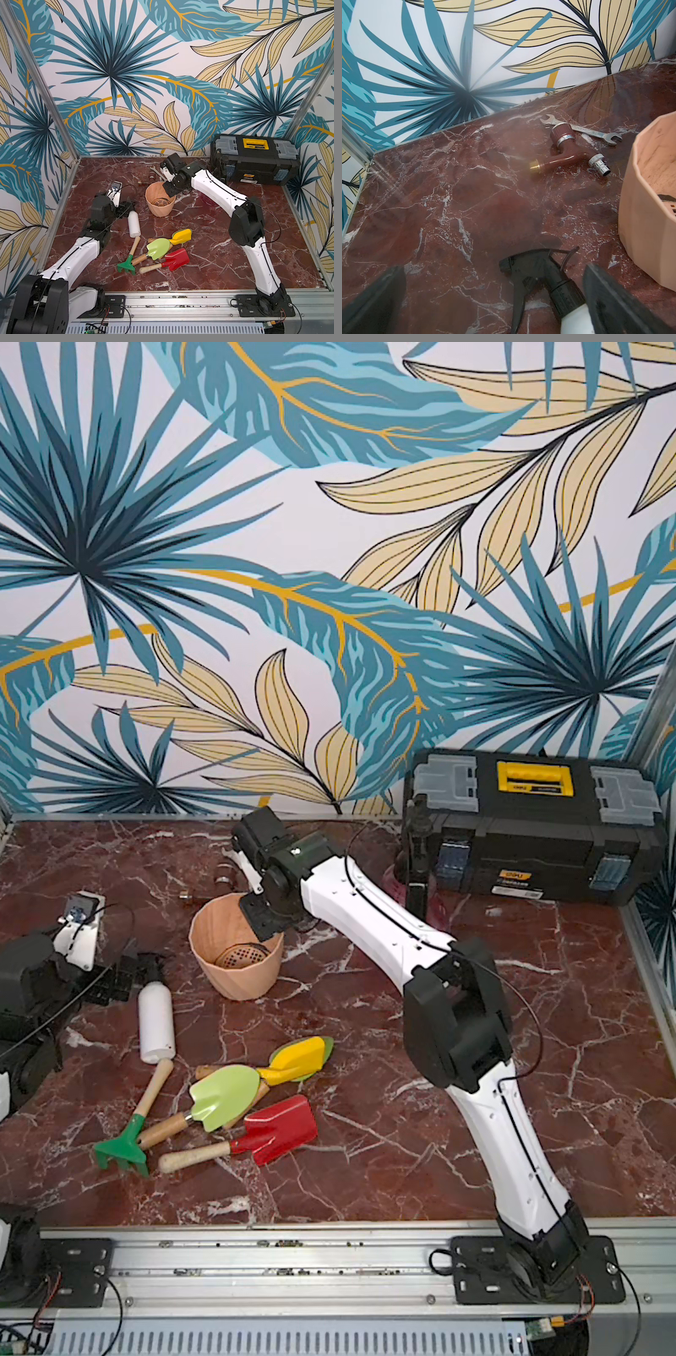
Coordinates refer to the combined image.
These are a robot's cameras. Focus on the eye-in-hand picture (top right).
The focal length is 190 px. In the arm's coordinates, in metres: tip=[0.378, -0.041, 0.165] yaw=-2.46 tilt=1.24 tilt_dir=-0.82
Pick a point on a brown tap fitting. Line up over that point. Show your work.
Brown tap fitting: at (563, 157)
Spot straight below the gripper: (520, 315)
Gap right in the picture ≈ 0.089 m
Gap up in the picture ≈ 0.186 m
Picture right, in the arm's axes = (cos(yaw), sin(yaw)) = (cos(-2.46), sin(-2.46)) = (-0.777, -0.630)
Picture up, in the arm's axes = (-sin(yaw), cos(yaw)) = (0.630, -0.777)
Move = gap right × picture right + gap up × picture up = 0.089 × (-0.777, -0.630) + 0.186 × (0.630, -0.777) = (0.048, -0.201) m
New position = tip + move = (0.378, -0.041) + (0.048, -0.201) = (0.426, -0.242) m
Distance to move = √(0.048² + (-0.201)²) = 0.207 m
Lined up before moving (within 0.02 m)? 0.207 ≥ 0.02, so no
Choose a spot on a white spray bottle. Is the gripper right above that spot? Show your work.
White spray bottle: at (573, 317)
Spot straight below the gripper: (520, 315)
Gap right in the picture ≈ 0.048 m
Gap up in the picture ≈ -0.007 m
Picture right, in the arm's axes = (cos(yaw), sin(yaw)) = (cos(-2.46), sin(-2.46)) = (-0.777, -0.630)
Picture up, in the arm's axes = (-sin(yaw), cos(yaw)) = (0.630, -0.777)
Move = gap right × picture right + gap up × picture up = 0.048 × (-0.777, -0.630) + (-0.007) × (0.630, -0.777) = (-0.042, -0.025) m
New position = tip + move = (0.378, -0.041) + (-0.042, -0.025) = (0.336, -0.066) m
Distance to move = √((-0.042)² + (-0.025)²) = 0.049 m
Lined up (within 0.02 m)? 0.049 ≥ 0.02, so no
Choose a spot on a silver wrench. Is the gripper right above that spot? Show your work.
Silver wrench: at (594, 133)
Spot straight below the gripper: (520, 315)
Gap right in the picture ≈ 0.158 m
Gap up in the picture ≈ 0.241 m
Picture right, in the arm's axes = (cos(yaw), sin(yaw)) = (cos(-2.46), sin(-2.46)) = (-0.777, -0.630)
Picture up, in the arm's axes = (-sin(yaw), cos(yaw)) = (0.630, -0.777)
Move = gap right × picture right + gap up × picture up = 0.158 × (-0.777, -0.630) + 0.241 × (0.630, -0.777) = (0.029, -0.287) m
New position = tip + move = (0.378, -0.041) + (0.029, -0.287) = (0.407, -0.328) m
Distance to move = √(0.029² + (-0.287)²) = 0.288 m
Lined up (within 0.02 m)? 0.288 ≥ 0.02, so no
